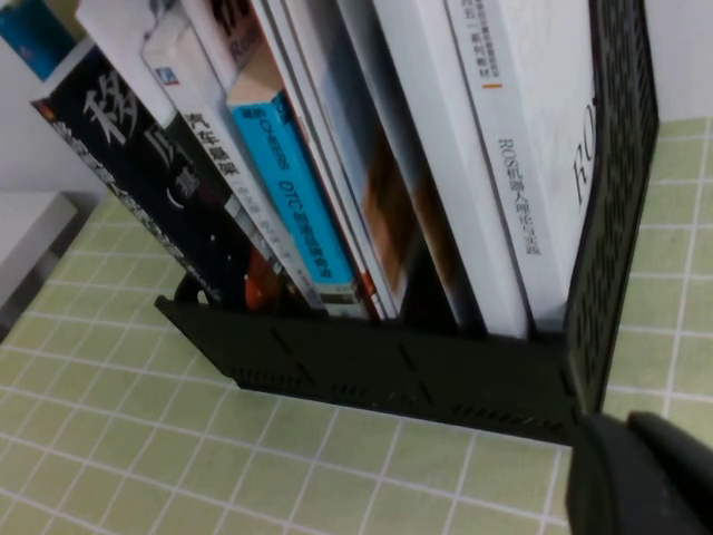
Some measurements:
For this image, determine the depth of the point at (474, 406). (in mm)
378 mm.
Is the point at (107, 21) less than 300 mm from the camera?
Yes.
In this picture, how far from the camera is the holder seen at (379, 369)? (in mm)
382 mm.
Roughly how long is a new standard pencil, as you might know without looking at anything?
About 19 cm
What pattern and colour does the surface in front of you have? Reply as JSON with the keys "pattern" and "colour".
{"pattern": "grid of pale lines", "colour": "light green"}
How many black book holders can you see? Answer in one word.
One
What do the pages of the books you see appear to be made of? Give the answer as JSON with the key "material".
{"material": "paper"}
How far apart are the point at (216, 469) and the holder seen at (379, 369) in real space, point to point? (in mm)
156 mm.
